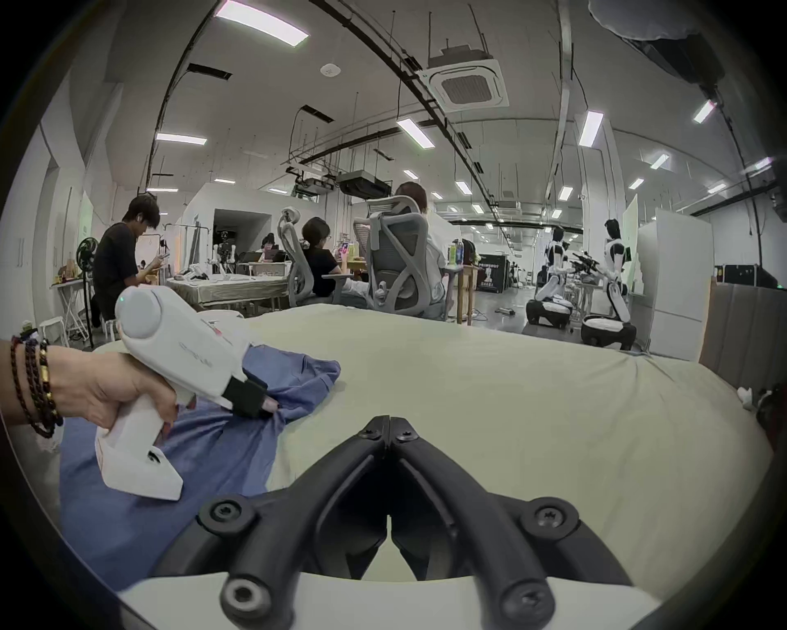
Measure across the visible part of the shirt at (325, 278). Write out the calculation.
True span: about 35.3 cm
Opposite edges: (318, 248), (329, 295)
Span in the image = sqrt((329 - 318)^2 + (295 - 248)^2) = 48 px
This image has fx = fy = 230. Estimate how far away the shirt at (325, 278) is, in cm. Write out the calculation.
Depth = focal length * true span / span in the image = 230 * 35.3 / 48 = 169.1 cm
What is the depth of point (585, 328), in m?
2.143
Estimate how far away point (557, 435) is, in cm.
26.1
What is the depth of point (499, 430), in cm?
29.0
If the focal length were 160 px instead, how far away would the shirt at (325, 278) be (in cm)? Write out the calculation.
Depth = focal length * true span / span in the image = 160 * 35.3 / 48 = 117.7 cm
